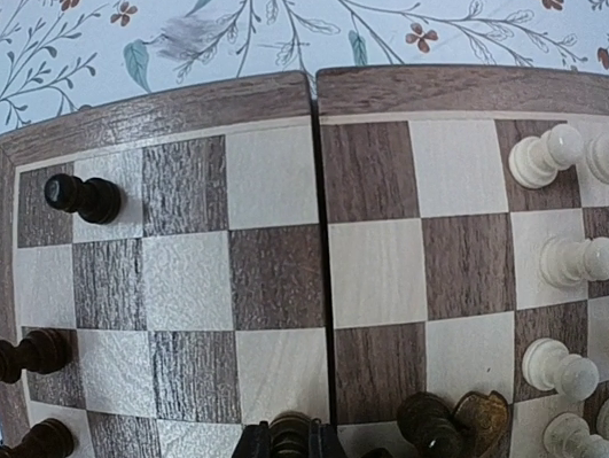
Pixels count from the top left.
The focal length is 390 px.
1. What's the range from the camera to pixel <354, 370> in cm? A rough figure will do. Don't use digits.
Eleven centimetres.
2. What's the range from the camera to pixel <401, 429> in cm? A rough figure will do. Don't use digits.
Ten centimetres.
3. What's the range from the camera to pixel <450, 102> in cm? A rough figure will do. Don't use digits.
Twelve centimetres.
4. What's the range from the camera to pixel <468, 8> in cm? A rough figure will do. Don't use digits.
Fifteen centimetres.
